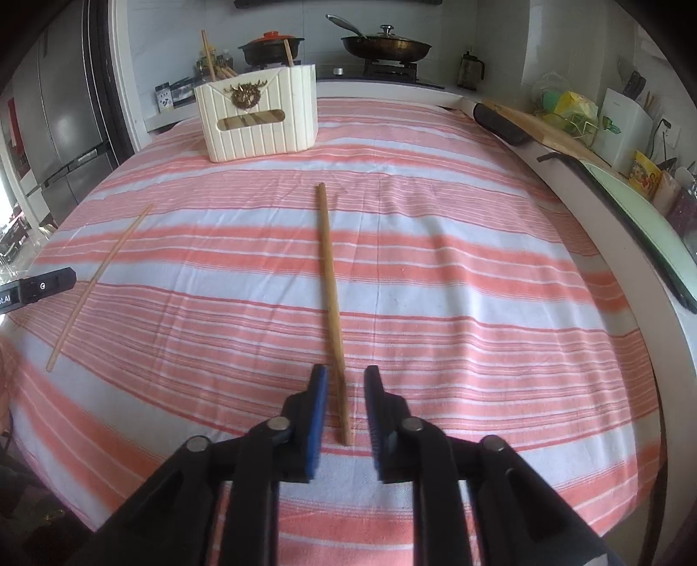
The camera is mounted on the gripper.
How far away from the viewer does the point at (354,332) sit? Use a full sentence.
The depth at the point at (354,332) is 15.6 cm.
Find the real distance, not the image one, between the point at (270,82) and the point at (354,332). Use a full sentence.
As the crow flies, the point at (270,82) to the point at (354,332) is 31.3 cm.
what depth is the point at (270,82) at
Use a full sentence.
The point at (270,82) is at a depth of 23.7 cm.
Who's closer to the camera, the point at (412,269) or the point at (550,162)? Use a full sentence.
Of the point at (412,269) and the point at (550,162), nearest the camera position is the point at (412,269).
